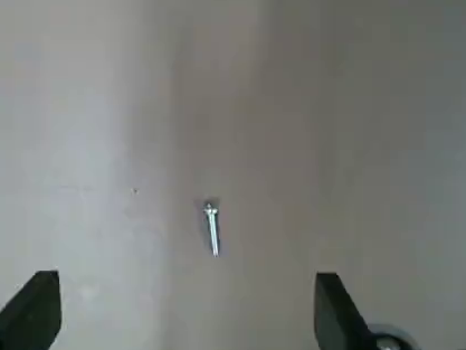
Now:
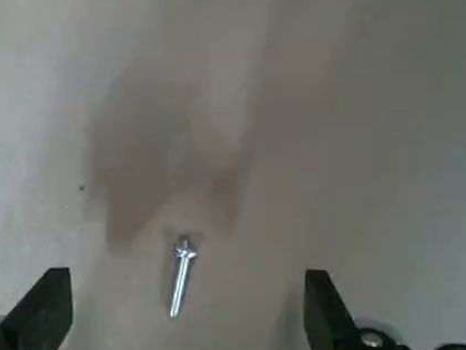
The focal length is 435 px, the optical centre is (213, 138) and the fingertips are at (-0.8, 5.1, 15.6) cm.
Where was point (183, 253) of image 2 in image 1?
[209, 211]
